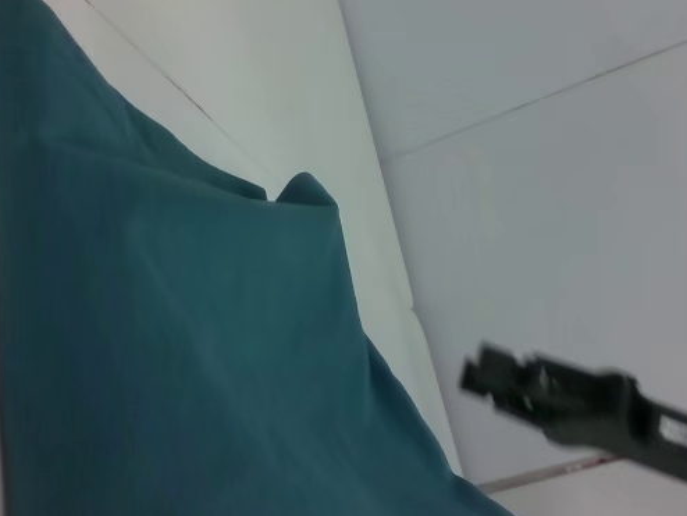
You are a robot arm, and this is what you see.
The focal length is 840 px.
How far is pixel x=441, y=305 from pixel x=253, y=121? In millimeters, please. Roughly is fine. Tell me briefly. Just about 388 mm.
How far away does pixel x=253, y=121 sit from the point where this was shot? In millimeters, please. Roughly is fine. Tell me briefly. About 577 mm from the camera.
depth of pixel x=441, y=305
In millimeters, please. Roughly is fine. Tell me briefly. Approximately 898 mm.
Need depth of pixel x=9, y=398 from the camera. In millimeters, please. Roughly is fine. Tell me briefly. 258 mm, roughly.
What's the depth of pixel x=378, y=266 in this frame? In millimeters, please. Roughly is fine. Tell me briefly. 795 mm.
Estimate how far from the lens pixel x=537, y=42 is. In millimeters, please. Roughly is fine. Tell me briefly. 932 mm or so.
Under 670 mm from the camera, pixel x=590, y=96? No
